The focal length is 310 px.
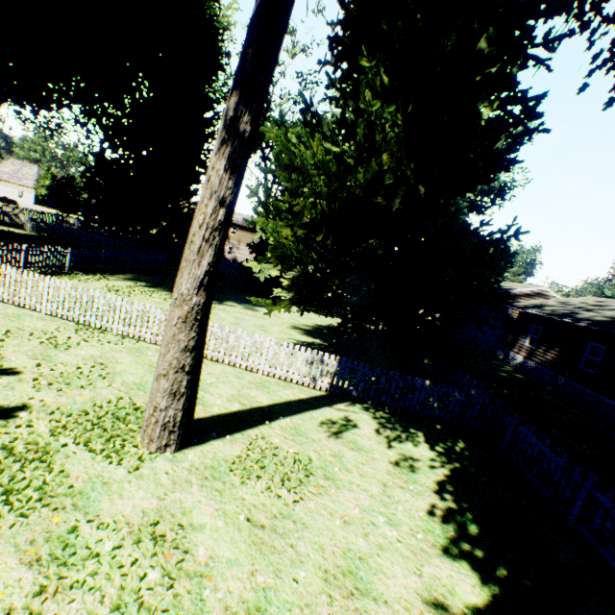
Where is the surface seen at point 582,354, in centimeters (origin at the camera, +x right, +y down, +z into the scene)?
(1584, 268, 1769)

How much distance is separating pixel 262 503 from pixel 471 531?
3912mm

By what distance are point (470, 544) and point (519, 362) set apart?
24108 mm

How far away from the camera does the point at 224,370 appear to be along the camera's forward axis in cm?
970

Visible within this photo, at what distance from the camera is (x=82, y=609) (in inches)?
125

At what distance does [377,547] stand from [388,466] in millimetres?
2296

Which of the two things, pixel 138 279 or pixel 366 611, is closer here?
pixel 366 611

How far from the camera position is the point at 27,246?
1423cm

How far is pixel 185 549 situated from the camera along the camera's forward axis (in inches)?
158

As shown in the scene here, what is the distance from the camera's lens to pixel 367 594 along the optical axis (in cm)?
407

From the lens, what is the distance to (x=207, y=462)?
5.64m

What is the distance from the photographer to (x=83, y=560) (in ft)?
11.8

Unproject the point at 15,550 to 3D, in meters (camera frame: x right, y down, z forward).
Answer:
(-3.35, 2.78, 3.53)

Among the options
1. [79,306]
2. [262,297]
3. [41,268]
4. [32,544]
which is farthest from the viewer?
[262,297]

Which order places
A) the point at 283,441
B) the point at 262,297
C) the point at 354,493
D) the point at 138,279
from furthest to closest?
the point at 262,297, the point at 138,279, the point at 283,441, the point at 354,493

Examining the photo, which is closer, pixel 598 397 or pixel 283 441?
pixel 283 441

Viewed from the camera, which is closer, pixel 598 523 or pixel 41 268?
pixel 598 523

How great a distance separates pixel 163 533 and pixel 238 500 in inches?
47.9

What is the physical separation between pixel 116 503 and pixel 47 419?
8.27 feet

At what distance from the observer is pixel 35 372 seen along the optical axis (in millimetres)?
6988

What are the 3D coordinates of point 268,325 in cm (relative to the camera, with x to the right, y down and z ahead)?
(-212, 97, 1678)

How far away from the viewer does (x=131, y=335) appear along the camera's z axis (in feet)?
33.3

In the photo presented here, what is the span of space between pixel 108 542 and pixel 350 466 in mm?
4423
